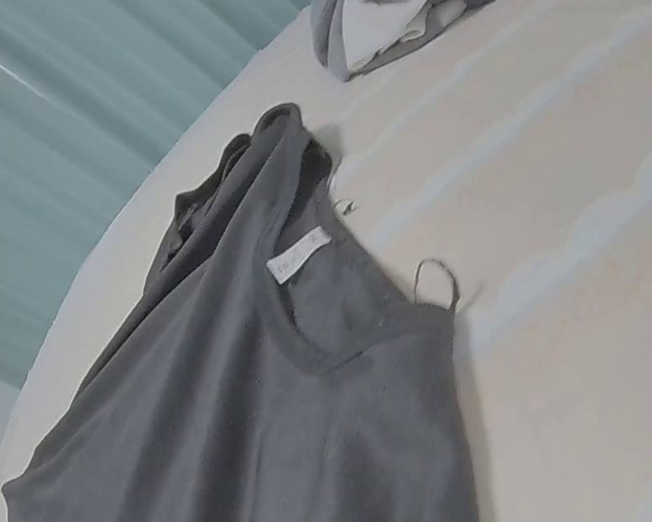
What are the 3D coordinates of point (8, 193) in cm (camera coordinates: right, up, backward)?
(-131.0, 34.6, -163.4)

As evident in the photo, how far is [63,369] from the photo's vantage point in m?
0.622

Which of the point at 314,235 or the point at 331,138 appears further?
the point at 331,138

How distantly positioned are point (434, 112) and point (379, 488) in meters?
0.197

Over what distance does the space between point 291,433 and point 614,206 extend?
5.16 inches

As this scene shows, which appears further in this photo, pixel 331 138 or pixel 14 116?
pixel 14 116

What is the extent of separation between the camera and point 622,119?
138 mm

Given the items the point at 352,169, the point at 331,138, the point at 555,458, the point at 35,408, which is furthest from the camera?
the point at 35,408

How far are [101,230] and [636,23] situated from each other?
77.46 inches

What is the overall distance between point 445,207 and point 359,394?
0.087 metres

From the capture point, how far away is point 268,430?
15.5 cm

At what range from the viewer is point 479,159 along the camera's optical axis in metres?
0.182

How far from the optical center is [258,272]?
0.227 metres

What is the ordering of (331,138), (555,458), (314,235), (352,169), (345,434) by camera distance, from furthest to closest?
(331,138), (352,169), (314,235), (345,434), (555,458)

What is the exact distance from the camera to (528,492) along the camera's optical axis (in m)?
0.086

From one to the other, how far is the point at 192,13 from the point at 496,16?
143.2cm

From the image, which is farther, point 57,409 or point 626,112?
point 57,409

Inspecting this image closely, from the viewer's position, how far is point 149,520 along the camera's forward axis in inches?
7.23

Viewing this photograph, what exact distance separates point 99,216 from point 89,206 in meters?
0.062

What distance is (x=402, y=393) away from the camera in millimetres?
121

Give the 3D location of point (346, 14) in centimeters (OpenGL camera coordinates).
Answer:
(1.4, 20.5, -35.3)

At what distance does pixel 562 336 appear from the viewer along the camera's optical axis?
0.107 m

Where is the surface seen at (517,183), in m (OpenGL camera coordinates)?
(0.070, 0.031, -0.156)
